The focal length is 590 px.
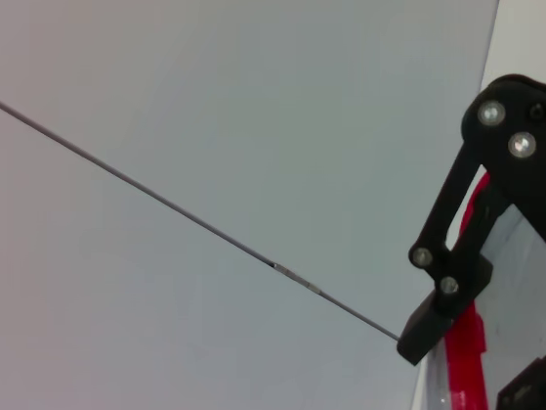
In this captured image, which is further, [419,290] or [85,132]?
[419,290]

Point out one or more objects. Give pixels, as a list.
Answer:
- zipper (467,347)

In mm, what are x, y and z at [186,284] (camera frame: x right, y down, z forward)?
(-54, 49, 369)

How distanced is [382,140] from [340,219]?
0.087m

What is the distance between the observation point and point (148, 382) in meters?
0.346

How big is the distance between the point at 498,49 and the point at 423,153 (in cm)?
17.7

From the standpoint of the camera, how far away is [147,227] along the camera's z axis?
0.359 metres

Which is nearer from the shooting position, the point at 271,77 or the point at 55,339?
the point at 55,339

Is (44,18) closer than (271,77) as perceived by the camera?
Yes

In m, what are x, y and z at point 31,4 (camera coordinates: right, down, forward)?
(-0.134, -0.112, 0.333)

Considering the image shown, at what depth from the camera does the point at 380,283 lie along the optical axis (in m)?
0.473

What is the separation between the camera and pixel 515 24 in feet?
2.047

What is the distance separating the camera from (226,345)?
380mm

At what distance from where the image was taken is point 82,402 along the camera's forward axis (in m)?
0.323

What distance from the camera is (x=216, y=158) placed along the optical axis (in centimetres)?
39.4

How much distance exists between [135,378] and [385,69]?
324 millimetres

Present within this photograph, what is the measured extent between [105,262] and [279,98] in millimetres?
177

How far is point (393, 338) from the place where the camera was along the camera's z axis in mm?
474
